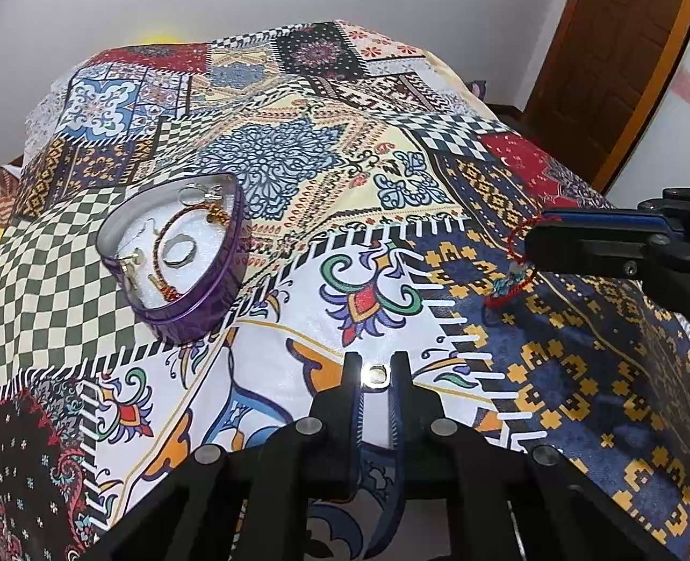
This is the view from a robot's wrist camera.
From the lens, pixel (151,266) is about 165 millimetres away.
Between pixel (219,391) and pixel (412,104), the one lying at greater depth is pixel (412,104).
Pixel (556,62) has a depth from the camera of 1334 millimetres.
